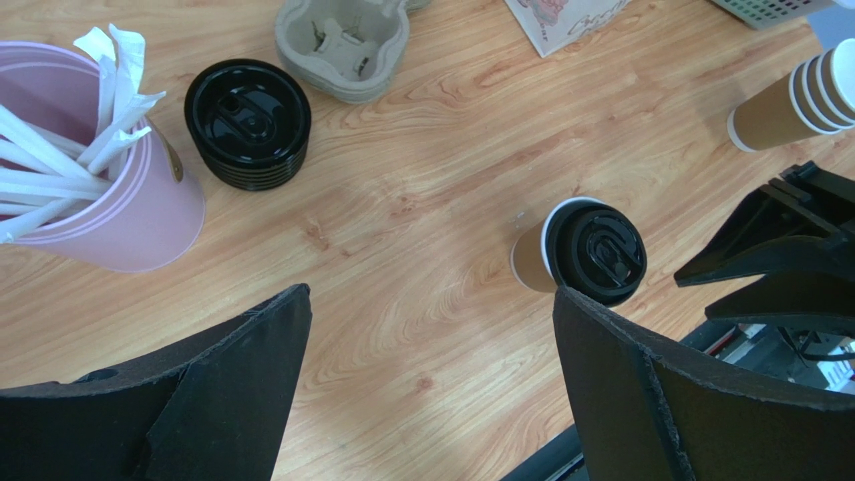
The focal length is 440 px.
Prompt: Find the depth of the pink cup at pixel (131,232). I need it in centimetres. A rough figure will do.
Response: Roughly 28 cm

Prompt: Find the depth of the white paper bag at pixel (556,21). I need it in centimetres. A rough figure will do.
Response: Roughly 46 cm

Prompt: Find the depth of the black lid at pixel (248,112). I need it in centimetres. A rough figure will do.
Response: Roughly 34 cm

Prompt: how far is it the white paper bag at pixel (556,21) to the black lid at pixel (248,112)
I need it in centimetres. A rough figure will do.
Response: Roughly 33 cm

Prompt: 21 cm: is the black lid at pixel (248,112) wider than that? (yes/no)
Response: No

